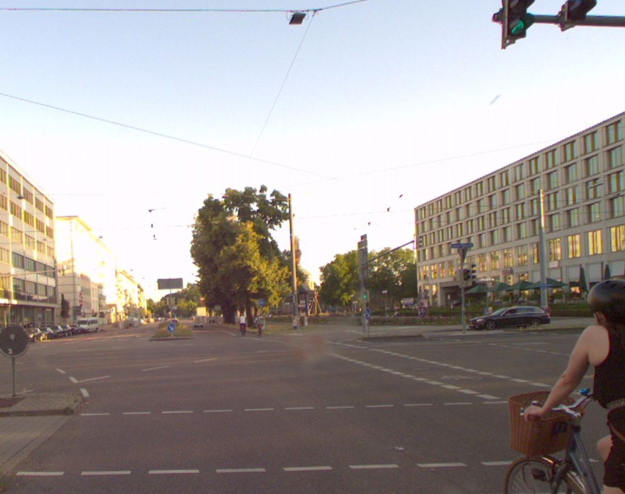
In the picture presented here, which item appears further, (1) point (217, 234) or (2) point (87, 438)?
(1) point (217, 234)

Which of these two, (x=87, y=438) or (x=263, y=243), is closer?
(x=87, y=438)

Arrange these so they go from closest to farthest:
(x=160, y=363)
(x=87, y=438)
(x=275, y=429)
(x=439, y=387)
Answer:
(x=87, y=438), (x=275, y=429), (x=439, y=387), (x=160, y=363)

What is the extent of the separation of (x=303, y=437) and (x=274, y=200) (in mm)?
62653

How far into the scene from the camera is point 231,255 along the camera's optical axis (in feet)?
198

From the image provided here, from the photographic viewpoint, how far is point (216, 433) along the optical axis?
7.57 metres

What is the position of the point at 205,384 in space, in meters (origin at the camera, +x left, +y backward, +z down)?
(2.49, -13.05, 3.13)

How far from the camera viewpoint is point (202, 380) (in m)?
13.9

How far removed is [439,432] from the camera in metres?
7.96

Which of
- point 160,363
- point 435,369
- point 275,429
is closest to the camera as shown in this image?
point 275,429

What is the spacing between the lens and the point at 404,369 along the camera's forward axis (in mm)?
16244

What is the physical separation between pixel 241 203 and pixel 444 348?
48.5 metres

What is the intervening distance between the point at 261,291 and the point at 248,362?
135 feet

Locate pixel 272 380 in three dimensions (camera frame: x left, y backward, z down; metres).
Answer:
(1.03, -13.99, 3.18)

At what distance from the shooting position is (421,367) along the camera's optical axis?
54.5 feet

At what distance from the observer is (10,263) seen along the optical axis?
220 ft

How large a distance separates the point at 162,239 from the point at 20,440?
75.2ft

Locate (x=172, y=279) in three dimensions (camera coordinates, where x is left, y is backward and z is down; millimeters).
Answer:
(11243, -45022, 2498)

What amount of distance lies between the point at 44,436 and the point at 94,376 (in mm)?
8257

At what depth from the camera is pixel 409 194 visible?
23.2 m

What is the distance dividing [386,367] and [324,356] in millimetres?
3870

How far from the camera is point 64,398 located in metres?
10.0
